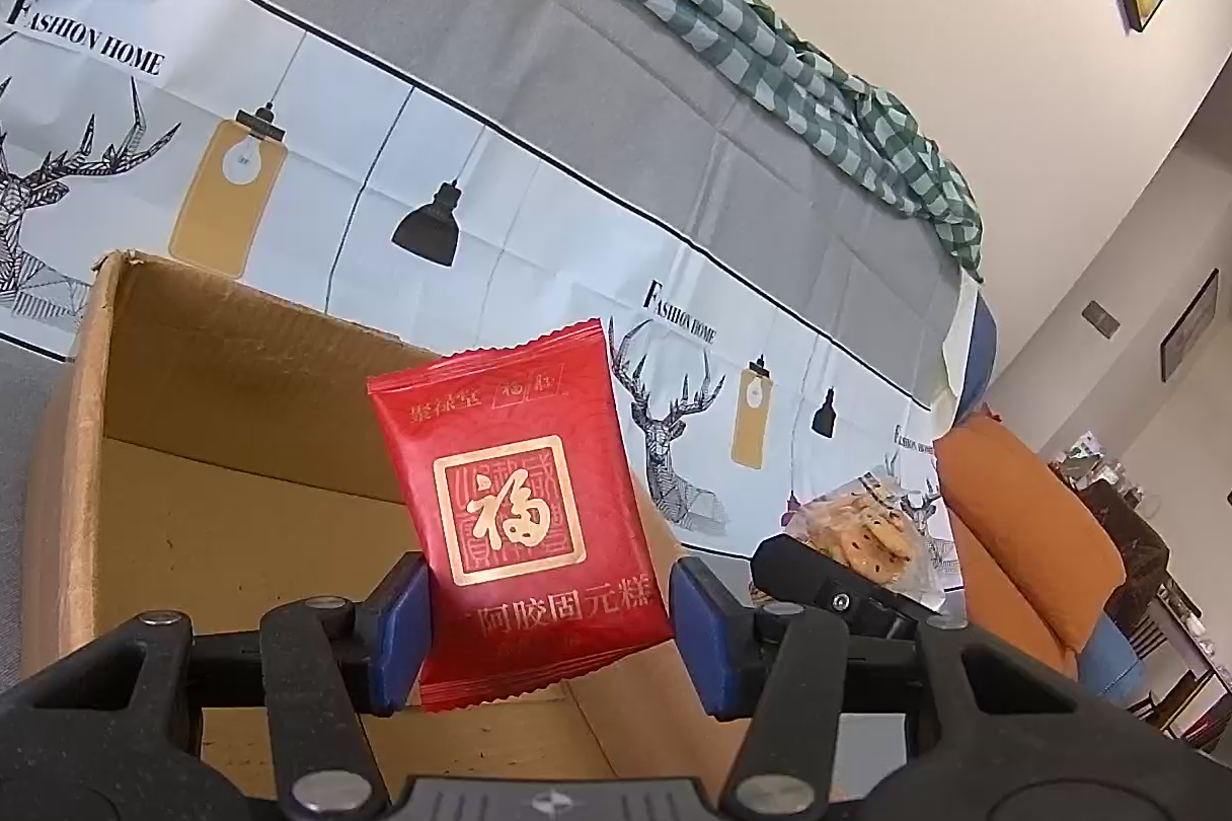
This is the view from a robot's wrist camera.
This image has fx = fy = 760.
To reach the cardboard box near [210, 474], the cookie bag near [857, 525] would have to move horizontally in the image, toward the left.
Moving the cardboard box near [210, 474] over to the orange cushion near [1036, 529] requires a horizontal shift in the frame to the right.
from the camera's view, the cookie bag near [857, 525] is, relative to the red snack packet near [503, 442], on the right.
depth from camera, the red snack packet near [503, 442] vs the cardboard box near [210, 474]: closer
